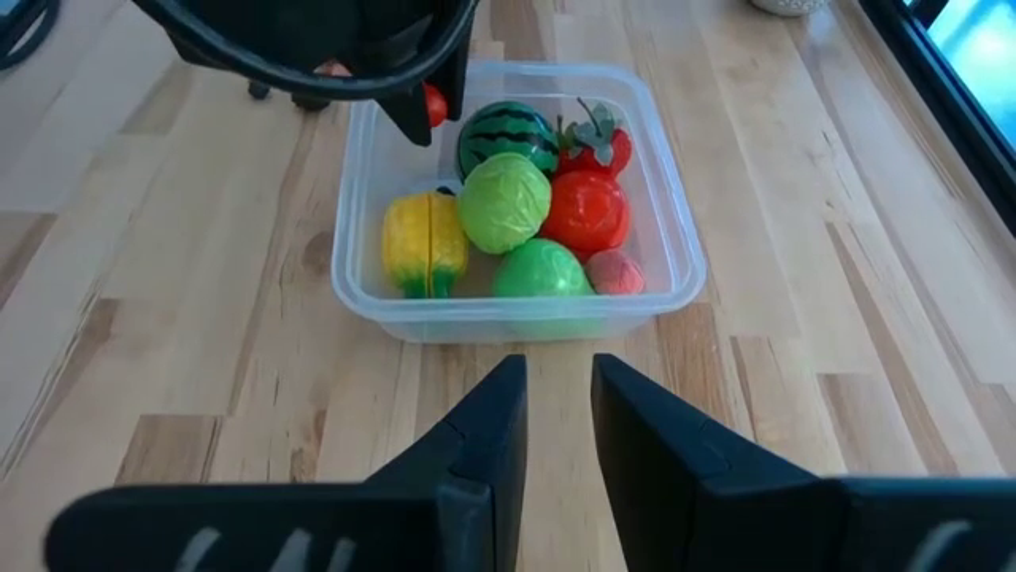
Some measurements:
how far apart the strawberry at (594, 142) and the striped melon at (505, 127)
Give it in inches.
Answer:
2.1 in
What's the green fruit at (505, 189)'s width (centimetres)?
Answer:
5.0 cm
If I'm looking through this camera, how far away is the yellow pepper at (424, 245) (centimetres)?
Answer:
26.7 cm
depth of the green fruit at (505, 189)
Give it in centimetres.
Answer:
25.6 cm
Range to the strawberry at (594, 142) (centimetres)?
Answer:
30.3 cm
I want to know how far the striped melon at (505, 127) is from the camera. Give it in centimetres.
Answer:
29.4 cm
